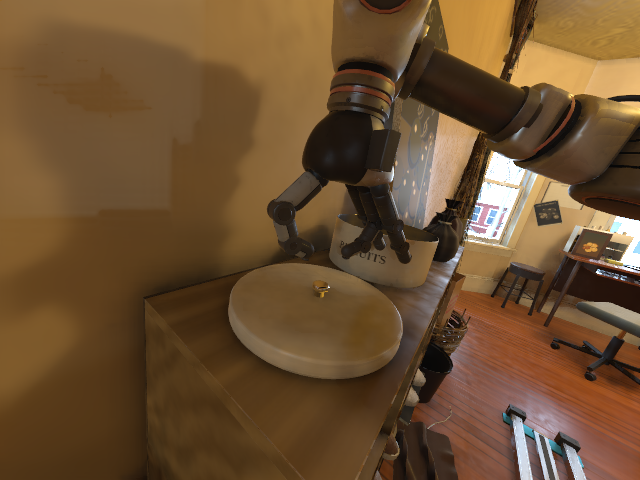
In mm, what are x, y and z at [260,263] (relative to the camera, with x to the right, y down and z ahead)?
(-104, 41, 399)

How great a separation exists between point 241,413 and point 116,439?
0.937ft

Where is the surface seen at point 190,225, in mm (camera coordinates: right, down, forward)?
(-160, -18, 281)

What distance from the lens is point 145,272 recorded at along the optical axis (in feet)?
0.842

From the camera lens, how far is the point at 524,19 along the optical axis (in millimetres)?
1651

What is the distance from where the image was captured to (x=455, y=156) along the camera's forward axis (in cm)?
168.8

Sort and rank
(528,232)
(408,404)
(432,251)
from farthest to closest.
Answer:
(528,232) → (408,404) → (432,251)

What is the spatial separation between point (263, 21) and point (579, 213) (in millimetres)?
3588

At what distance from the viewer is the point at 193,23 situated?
0.223 m

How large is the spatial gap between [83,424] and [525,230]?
367.7cm

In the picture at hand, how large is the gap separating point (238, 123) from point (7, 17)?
0.173 meters

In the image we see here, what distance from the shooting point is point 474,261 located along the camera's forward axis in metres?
2.801

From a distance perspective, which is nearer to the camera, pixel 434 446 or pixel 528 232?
pixel 434 446

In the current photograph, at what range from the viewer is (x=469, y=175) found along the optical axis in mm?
1903

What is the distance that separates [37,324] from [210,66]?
0.296 meters

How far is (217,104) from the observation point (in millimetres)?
263

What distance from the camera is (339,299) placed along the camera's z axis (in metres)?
0.273

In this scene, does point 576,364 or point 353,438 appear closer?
point 353,438

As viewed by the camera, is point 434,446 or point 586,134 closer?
point 586,134

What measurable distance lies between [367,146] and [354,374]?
0.191m

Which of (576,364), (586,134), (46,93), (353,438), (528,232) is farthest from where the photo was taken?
(528,232)

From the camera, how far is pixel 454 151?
5.218 ft

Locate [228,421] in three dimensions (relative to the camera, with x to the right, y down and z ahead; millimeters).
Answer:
(-65, 129, 161)
